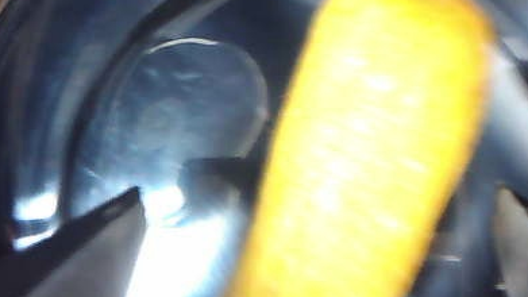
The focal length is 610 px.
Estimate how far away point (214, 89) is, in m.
0.160
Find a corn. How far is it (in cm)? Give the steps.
Pixel: (351, 181)
Endpoints: (263, 174), (433, 236)
Size in the image = sqrt((433 - 263)**2 + (236 - 174)**2) = 181 px
True size ~ 3.3 cm
Depth = focal length * true size / size in the image = 610 * 3.3 / 181 = 11.1 cm
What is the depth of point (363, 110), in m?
0.109
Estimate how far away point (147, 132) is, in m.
0.161
